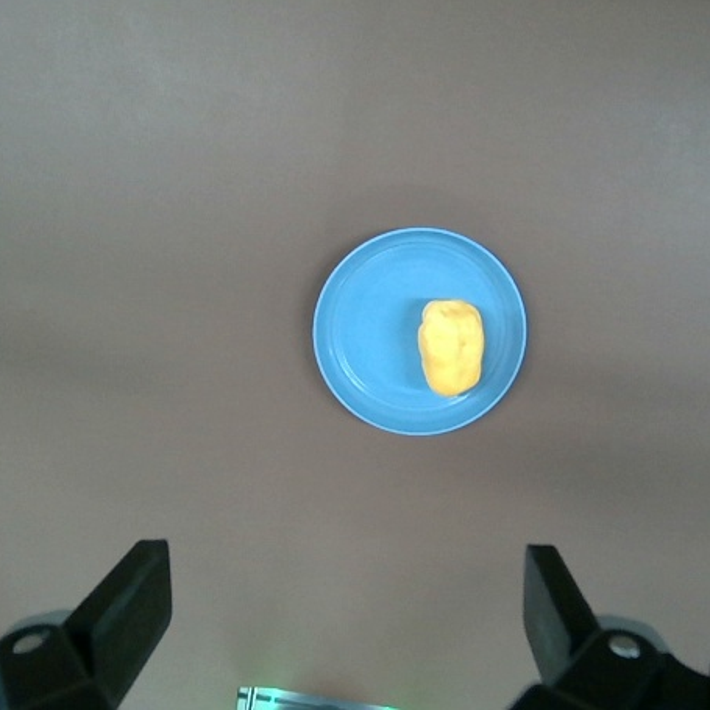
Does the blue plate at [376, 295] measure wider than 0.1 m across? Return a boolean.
True
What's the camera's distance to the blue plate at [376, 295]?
About 22.4 in from the camera.
